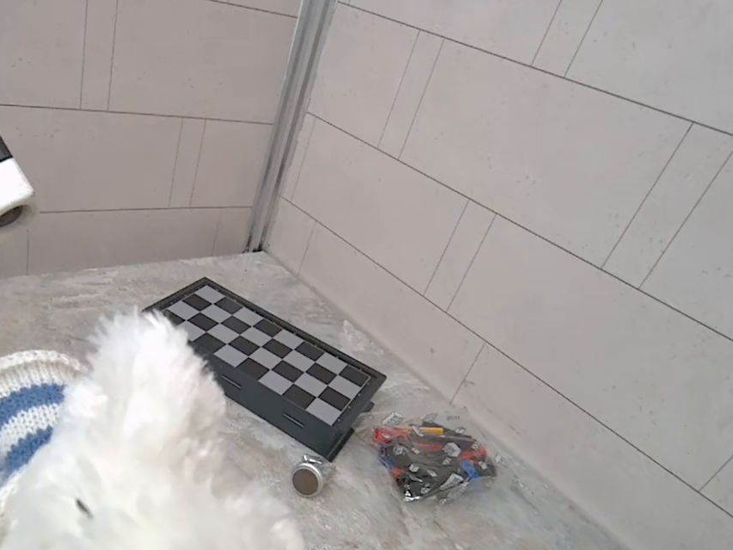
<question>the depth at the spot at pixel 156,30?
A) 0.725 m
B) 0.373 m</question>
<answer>A)</answer>
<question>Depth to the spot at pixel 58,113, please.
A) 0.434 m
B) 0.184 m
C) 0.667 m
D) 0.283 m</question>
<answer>C)</answer>
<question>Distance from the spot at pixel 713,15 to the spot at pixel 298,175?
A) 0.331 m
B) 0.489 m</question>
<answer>B)</answer>
